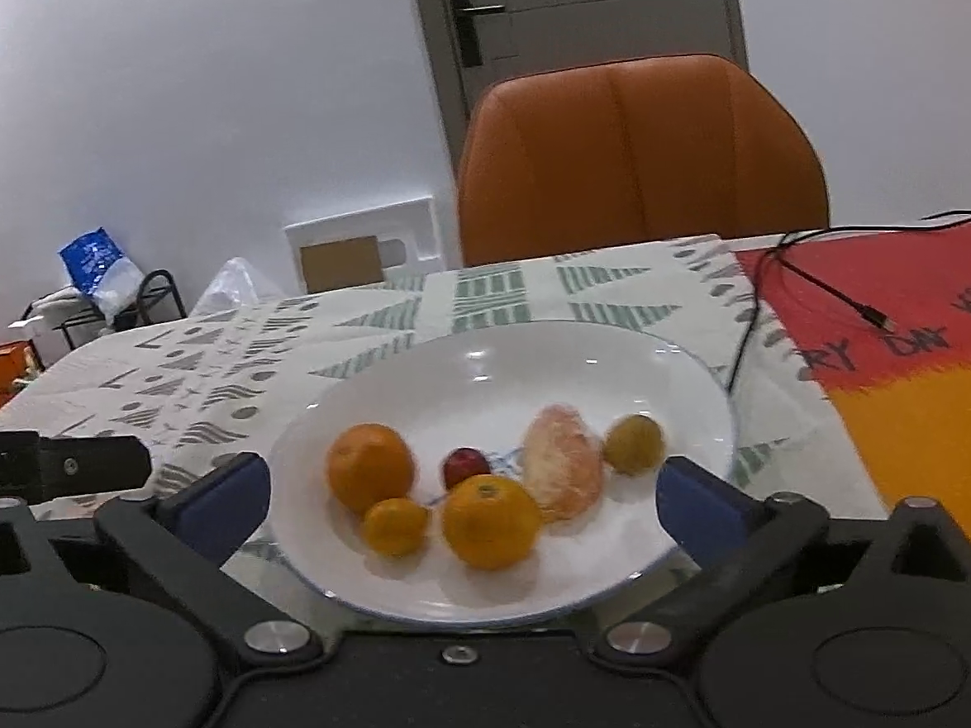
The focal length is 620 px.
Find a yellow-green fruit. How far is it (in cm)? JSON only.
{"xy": [635, 442], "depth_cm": 24.8}
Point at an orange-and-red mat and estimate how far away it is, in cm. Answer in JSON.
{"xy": [939, 395], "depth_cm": 26.0}
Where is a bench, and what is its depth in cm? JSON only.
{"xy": [360, 329], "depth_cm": 48.0}
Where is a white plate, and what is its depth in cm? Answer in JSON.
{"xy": [699, 378], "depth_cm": 26.3}
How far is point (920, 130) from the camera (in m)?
0.791
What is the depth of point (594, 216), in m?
0.751
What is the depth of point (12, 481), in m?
0.145
